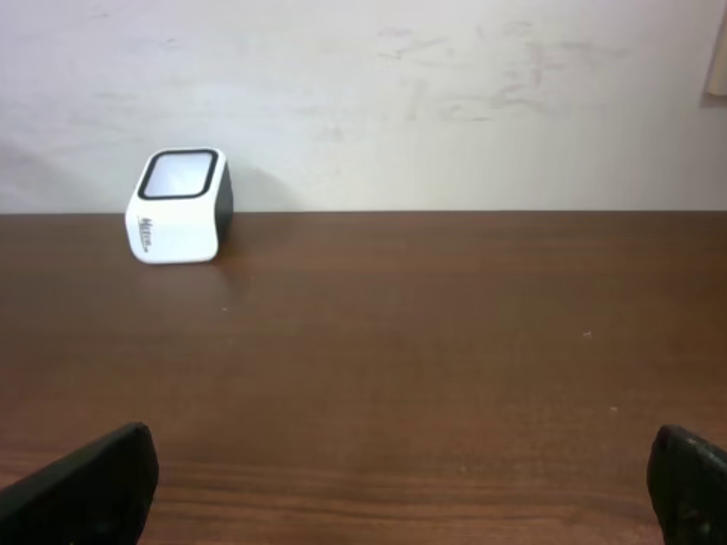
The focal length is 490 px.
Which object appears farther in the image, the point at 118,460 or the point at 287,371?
the point at 287,371

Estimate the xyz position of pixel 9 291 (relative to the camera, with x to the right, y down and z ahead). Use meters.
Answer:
(-0.345, 0.018, 0.502)

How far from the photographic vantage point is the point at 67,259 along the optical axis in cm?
55.5

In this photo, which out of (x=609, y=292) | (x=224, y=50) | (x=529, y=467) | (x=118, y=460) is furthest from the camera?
(x=224, y=50)

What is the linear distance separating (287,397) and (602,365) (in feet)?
0.76

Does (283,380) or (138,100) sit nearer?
(283,380)

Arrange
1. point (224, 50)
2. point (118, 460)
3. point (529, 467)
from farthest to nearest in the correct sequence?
point (224, 50)
point (529, 467)
point (118, 460)

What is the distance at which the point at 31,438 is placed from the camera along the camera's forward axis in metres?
0.33

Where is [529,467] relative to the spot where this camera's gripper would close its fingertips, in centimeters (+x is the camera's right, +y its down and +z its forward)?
(9.2, 8.1, 19.0)

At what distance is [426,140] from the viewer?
22.92 inches

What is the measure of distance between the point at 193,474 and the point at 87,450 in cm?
24.2

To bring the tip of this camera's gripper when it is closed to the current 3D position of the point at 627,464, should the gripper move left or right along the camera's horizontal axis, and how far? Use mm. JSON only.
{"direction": "right", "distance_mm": 152}

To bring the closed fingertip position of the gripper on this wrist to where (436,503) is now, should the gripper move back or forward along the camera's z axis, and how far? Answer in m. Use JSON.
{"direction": "forward", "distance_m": 0.175}

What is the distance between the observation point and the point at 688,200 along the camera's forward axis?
58.8 centimetres

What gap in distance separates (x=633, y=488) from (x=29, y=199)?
0.75m

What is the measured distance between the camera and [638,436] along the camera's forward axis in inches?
11.73

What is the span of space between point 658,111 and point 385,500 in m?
0.53

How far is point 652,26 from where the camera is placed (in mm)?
499

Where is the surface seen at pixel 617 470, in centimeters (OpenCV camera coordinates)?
(15.0, 11.6, 27.8)

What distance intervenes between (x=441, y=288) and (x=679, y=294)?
220 mm

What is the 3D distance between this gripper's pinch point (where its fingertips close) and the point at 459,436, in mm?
232

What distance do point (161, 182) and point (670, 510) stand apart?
0.54 metres

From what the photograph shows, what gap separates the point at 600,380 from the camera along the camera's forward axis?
0.34m

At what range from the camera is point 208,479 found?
29.5 centimetres

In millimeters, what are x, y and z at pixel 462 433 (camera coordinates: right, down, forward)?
(64, 103, 311)

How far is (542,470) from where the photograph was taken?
283mm

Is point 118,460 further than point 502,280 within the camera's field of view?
No
